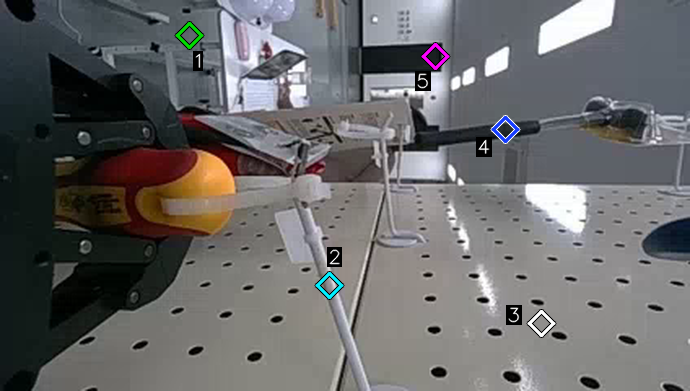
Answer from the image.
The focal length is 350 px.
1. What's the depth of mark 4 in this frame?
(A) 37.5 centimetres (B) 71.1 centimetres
A
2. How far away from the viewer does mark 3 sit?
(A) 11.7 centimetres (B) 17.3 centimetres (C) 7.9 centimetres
B
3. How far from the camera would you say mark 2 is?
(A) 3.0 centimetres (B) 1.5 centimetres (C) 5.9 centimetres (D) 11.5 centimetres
D
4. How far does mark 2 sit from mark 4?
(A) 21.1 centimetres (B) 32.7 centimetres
B
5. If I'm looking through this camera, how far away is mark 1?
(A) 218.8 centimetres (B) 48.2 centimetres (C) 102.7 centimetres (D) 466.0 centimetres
A
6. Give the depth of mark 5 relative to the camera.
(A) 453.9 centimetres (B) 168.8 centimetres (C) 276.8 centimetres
A
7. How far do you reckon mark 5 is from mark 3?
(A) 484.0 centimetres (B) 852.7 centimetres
A
